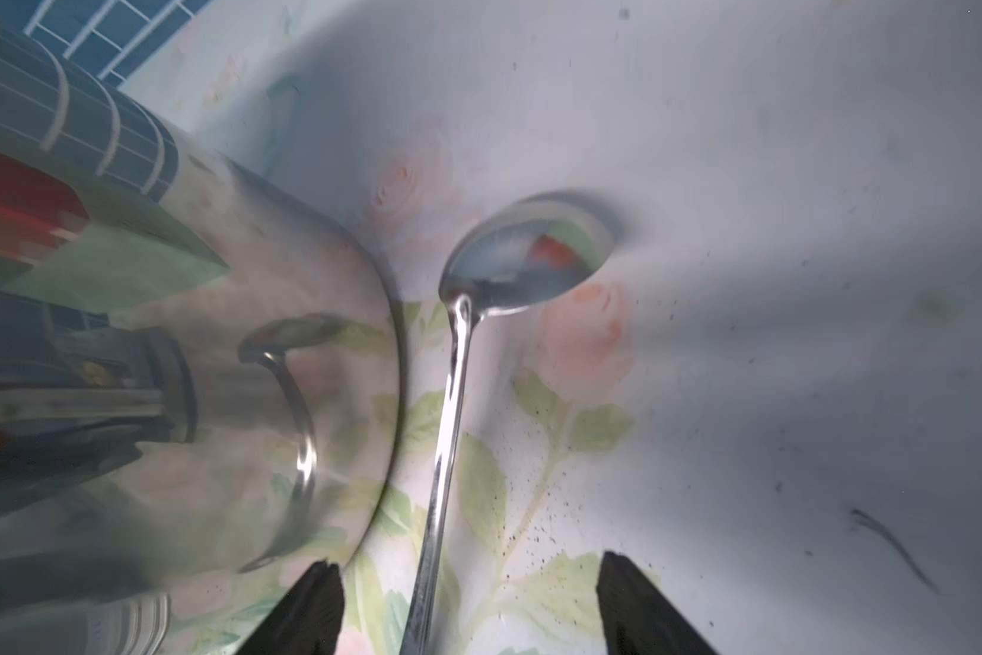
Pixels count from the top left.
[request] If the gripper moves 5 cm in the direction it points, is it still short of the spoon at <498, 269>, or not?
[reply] Yes
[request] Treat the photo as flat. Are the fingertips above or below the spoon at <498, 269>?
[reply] Below
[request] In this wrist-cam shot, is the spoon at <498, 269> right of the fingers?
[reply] Yes
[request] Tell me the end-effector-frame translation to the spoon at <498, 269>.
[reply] 1.5 cm right, 4.1 cm up, 9.5 cm forward
